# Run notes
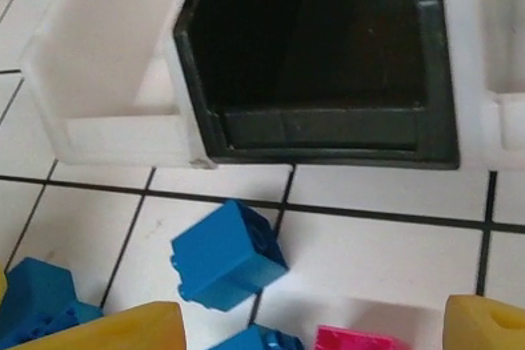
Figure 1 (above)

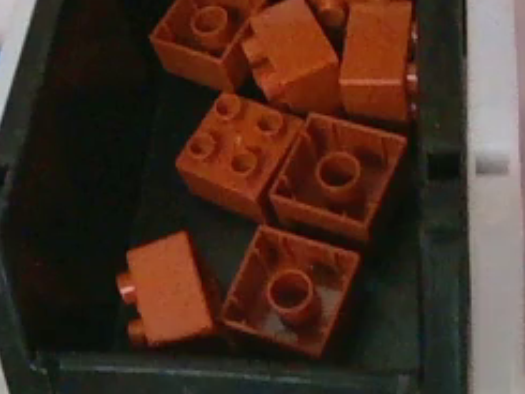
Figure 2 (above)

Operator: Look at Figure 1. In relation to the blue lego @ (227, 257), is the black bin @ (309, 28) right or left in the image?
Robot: right
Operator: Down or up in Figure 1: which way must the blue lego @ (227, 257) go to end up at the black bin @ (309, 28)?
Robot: up
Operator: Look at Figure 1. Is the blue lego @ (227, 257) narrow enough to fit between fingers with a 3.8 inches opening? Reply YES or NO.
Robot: YES
